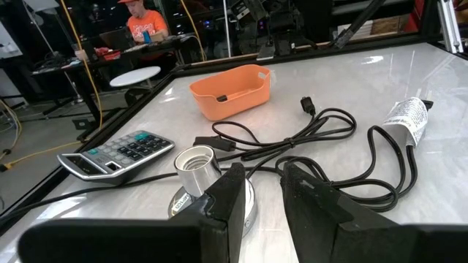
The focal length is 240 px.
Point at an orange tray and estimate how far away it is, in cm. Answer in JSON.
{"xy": [239, 85], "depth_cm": 53.6}
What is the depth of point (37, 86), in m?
3.517
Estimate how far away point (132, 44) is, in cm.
209.4
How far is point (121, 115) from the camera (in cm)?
54.4
